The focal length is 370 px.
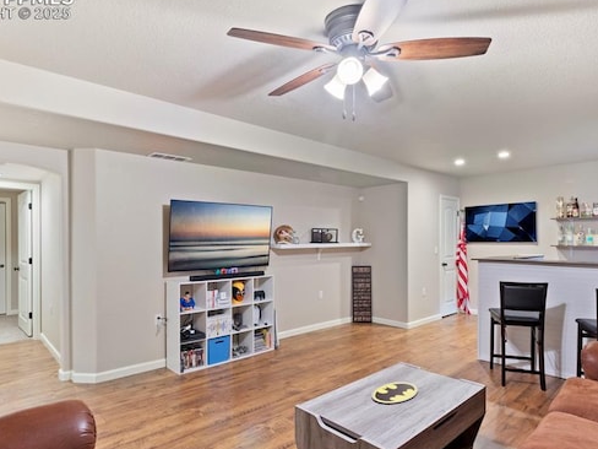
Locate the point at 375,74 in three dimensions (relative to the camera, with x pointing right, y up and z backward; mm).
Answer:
(430, 834, -2092)

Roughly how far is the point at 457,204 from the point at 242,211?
13.9 ft

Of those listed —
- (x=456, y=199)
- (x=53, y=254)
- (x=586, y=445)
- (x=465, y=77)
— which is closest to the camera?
(x=586, y=445)

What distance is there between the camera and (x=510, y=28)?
2070 millimetres

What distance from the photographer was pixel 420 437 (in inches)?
69.4

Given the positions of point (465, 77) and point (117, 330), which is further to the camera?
point (117, 330)

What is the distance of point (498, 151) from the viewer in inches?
187

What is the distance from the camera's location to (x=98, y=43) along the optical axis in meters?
2.28

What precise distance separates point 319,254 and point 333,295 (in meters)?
0.72

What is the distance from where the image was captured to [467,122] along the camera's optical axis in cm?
361

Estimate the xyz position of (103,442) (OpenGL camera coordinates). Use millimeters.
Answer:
(-1325, -1480, -2525)

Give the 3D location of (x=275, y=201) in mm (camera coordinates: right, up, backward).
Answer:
(-321, 305, -5136)

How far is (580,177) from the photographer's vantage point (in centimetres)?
543

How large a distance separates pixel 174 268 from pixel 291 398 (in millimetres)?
1867

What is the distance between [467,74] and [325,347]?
3400 millimetres

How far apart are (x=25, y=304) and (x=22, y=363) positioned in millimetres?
1806

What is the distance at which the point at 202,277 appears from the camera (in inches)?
163

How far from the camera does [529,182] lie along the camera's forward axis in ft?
19.3

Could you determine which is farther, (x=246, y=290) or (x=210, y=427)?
(x=246, y=290)

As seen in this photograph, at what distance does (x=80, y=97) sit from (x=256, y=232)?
2.38m

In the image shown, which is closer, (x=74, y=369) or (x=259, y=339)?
(x=74, y=369)

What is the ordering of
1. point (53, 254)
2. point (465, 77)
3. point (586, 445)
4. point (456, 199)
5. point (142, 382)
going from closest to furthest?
point (586, 445) < point (465, 77) < point (142, 382) < point (53, 254) < point (456, 199)

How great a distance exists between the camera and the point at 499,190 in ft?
20.5
